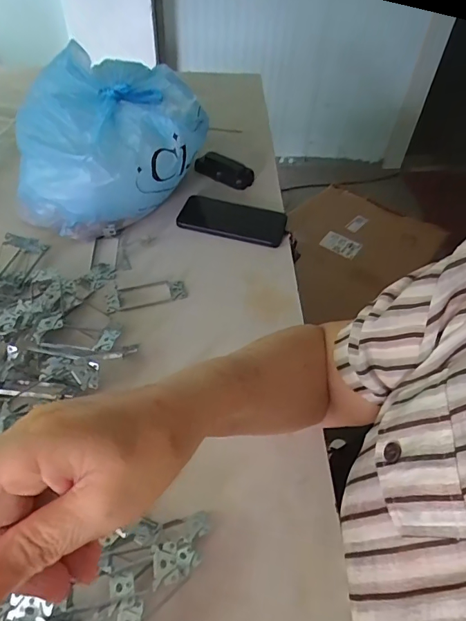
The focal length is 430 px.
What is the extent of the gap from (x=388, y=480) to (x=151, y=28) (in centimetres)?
193.1

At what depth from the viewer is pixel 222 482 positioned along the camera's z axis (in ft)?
1.359

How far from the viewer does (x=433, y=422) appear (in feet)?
0.872

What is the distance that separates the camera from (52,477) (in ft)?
0.654

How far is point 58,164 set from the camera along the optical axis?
0.576m

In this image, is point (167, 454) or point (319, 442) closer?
point (167, 454)

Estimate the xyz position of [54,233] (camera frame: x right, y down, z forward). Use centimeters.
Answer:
(-25.9, -11.2, 62.0)

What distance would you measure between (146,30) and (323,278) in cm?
133.0

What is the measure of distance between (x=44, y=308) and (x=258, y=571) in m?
0.368

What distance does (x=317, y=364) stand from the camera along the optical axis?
372mm

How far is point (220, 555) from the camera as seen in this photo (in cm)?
37.9

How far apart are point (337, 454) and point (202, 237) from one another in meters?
0.364

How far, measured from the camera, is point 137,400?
227 mm

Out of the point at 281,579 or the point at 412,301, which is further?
the point at 281,579

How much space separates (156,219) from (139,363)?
0.908 ft

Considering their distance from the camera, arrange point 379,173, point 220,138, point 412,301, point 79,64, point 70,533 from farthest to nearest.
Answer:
point 379,173 > point 220,138 > point 79,64 > point 412,301 > point 70,533

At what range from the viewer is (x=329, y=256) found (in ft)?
3.940

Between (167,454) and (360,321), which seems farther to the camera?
(360,321)

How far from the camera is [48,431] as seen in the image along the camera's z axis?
0.648 feet

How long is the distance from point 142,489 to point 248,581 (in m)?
0.224

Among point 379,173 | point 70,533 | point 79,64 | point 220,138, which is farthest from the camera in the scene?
point 379,173

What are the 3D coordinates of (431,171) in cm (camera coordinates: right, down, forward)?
(101.5, -71.1, 217.3)

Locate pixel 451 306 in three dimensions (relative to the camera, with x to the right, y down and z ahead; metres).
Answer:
(0.145, -0.003, 0.283)
